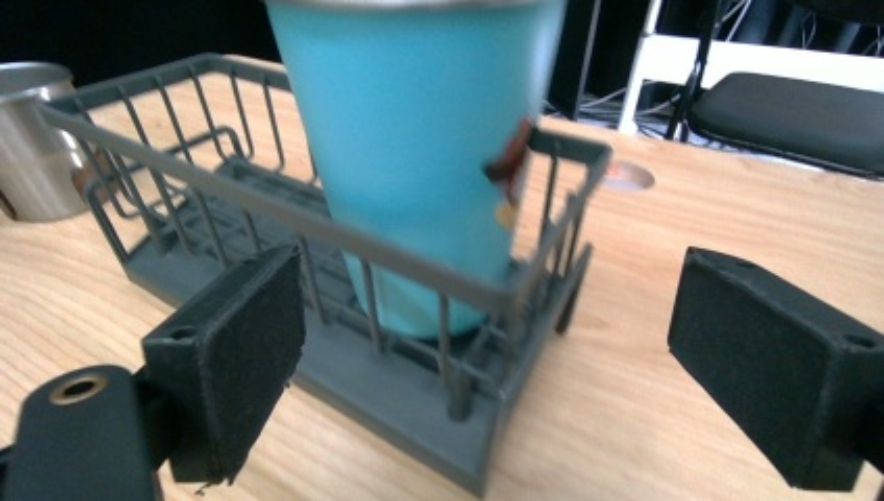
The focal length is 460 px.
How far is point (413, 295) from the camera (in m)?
0.156
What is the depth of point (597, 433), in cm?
18.7
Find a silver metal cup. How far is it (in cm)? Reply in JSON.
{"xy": [40, 155], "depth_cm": 28.4}
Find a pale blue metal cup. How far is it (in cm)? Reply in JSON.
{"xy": [418, 74], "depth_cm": 10.2}
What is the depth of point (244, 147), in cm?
39.7
